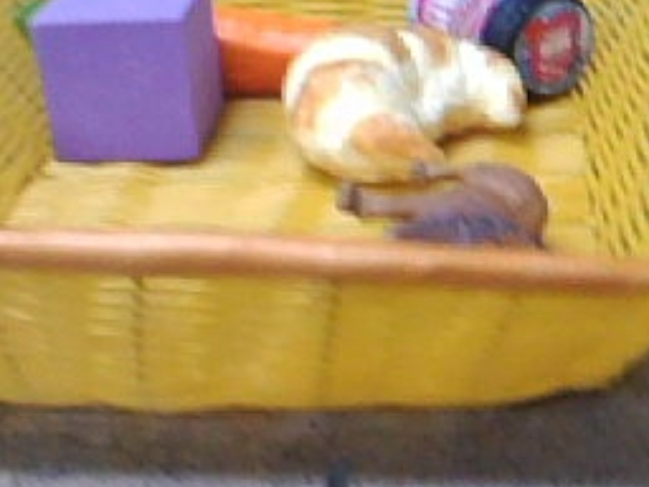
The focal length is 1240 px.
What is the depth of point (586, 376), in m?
0.310
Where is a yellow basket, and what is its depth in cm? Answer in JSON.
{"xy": [89, 259], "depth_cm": 27.5}
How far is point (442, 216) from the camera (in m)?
0.351
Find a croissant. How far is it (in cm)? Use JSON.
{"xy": [371, 92], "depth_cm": 45.4}
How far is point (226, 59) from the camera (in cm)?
54.2
